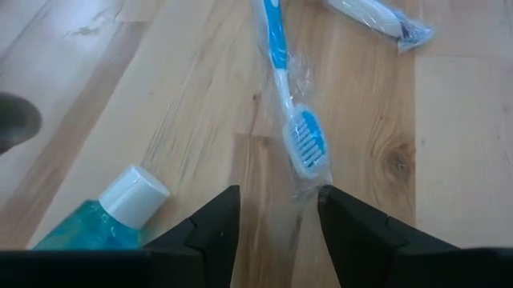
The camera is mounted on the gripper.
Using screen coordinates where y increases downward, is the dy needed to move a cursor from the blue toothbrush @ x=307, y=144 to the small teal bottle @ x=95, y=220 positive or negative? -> positive
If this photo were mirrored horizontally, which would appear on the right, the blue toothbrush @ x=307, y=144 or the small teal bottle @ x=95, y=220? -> the small teal bottle
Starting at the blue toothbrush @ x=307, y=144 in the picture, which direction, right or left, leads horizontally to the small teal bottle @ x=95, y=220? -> left
